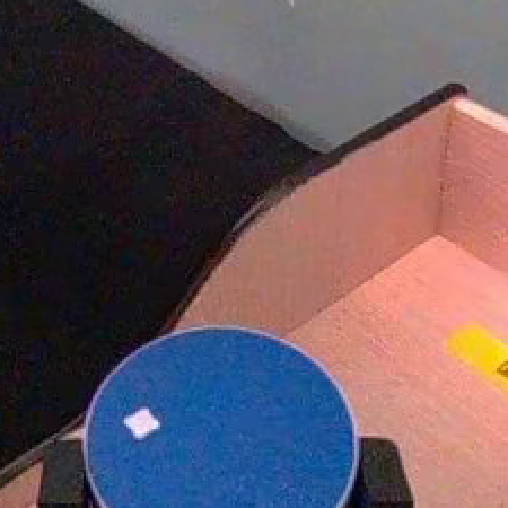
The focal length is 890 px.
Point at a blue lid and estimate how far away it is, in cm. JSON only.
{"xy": [217, 432], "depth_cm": 15.1}
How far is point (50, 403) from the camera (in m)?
0.369
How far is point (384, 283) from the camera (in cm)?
28.7
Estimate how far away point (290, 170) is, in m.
0.475
